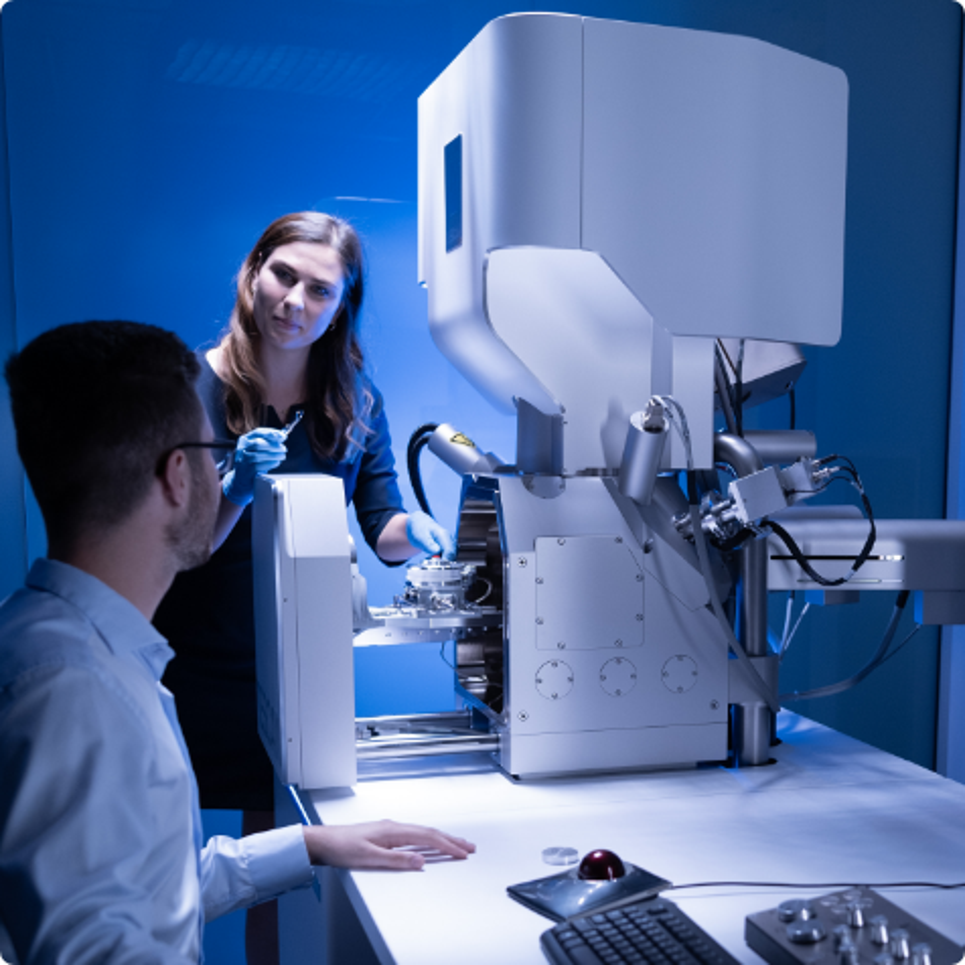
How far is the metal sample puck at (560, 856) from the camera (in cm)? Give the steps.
Edges: (541, 856), (578, 855)
Actual size ≈ 4.3 cm
Size in the image = √((578 − 541)² + (856 − 855)²) = 37 px
Focal length ≈ 950 px
Distance = focal length × actual size / size in the image = 950 × 4.3 / 37 = 110.4 cm
